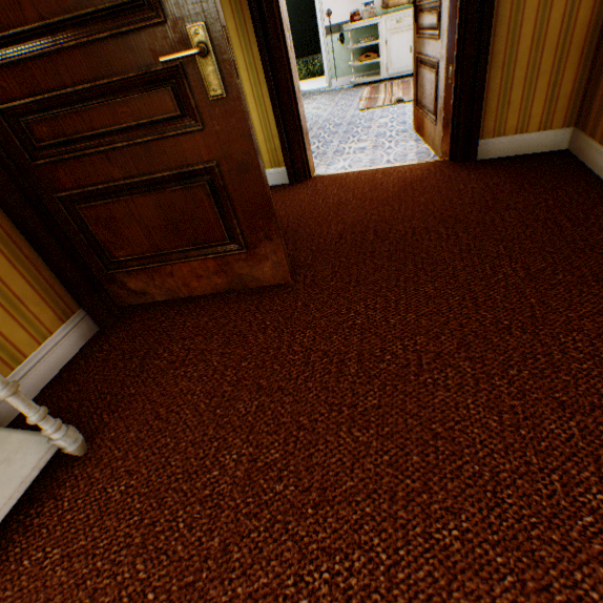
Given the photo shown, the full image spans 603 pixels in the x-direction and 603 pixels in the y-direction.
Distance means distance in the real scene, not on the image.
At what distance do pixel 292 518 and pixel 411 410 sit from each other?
533mm

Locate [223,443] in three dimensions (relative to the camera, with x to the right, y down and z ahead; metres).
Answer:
(-0.29, 0.53, 1.24)

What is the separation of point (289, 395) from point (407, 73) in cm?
784

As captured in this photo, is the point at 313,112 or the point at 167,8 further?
the point at 313,112

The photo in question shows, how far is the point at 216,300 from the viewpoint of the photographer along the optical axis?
2.00m

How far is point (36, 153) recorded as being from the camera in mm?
1629

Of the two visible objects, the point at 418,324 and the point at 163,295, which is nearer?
the point at 418,324

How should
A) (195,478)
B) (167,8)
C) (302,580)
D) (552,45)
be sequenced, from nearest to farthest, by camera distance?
(302,580), (195,478), (167,8), (552,45)

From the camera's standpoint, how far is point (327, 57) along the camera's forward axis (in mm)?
7677

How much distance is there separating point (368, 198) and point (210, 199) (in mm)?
1454

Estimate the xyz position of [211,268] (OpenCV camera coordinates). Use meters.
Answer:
(-0.51, -0.19, 1.97)

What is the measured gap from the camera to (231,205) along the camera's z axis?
172 centimetres

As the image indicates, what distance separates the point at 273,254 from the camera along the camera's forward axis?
1886 mm

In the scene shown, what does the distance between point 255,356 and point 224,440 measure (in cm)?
42

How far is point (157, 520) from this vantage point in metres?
1.08

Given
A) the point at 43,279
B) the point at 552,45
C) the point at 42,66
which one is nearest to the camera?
the point at 42,66

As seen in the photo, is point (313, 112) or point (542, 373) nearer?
point (542, 373)

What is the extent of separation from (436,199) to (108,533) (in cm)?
259

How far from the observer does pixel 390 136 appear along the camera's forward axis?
13.0ft

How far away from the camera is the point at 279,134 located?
10.0ft

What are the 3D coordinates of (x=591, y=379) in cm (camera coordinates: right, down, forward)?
(101, 27, 113)

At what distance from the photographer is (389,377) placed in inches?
51.8

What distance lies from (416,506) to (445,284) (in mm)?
1086
